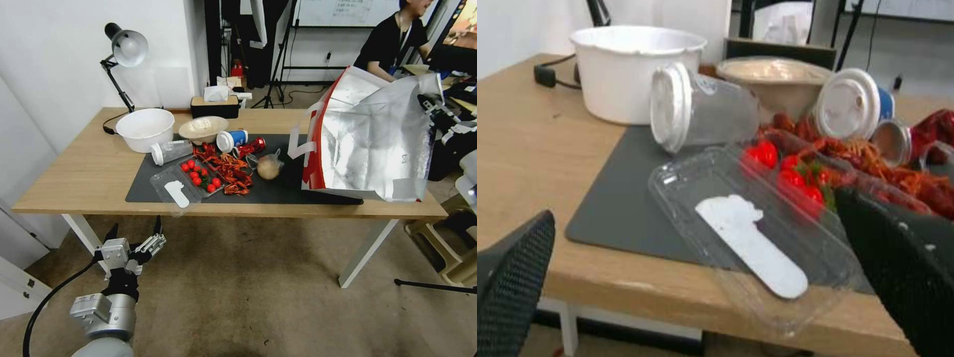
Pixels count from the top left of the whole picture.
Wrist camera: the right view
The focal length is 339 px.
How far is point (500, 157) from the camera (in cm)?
40.9
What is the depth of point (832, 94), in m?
0.476
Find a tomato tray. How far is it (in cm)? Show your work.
Pixel: (761, 232)
Edge pixels: (702, 152), (824, 311)
Span in the image = sqrt((824 - 702)^2 + (311 - 152)^2) = 200 px
Real span: about 19.0 cm
Depth = focal length * real span / span in the image = 339 * 19.0 / 200 = 32.2 cm
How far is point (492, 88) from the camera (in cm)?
62.4
